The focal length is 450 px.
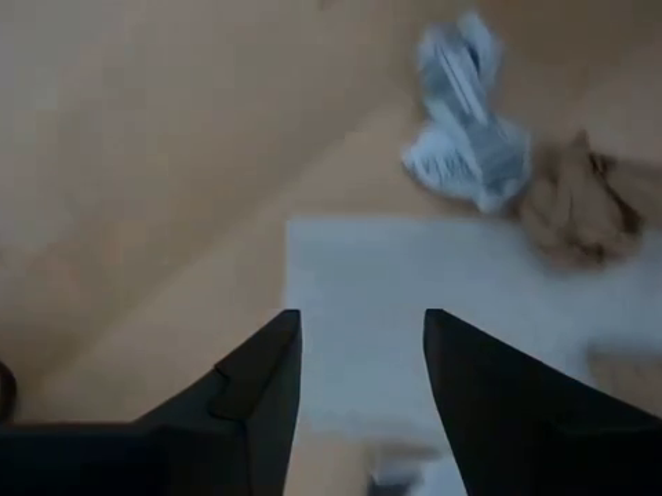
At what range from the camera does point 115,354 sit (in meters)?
0.190

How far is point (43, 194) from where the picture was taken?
0.615ft

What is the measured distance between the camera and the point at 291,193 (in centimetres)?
17.9

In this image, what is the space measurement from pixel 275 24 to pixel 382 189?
7.7 centimetres

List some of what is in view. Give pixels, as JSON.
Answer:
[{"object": "white sheet", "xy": [504, 331]}]

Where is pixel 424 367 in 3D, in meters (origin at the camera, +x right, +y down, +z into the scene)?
(0.037, 0.048, 0.180)

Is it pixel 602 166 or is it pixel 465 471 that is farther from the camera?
pixel 602 166

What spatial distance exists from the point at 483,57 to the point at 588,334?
0.366 feet

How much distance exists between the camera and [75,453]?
3.5 cm

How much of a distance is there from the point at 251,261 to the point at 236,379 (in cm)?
11.6

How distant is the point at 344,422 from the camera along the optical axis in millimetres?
184

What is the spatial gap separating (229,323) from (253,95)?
9.3cm

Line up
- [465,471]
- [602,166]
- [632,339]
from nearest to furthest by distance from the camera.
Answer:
1. [465,471]
2. [602,166]
3. [632,339]

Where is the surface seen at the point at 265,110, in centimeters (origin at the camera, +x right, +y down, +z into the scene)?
(-2.6, -5.4, 17.7)

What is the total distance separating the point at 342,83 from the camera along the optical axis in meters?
0.174

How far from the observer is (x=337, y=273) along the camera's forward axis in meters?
0.180

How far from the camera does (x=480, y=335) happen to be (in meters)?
0.089

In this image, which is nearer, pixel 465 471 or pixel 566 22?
pixel 465 471
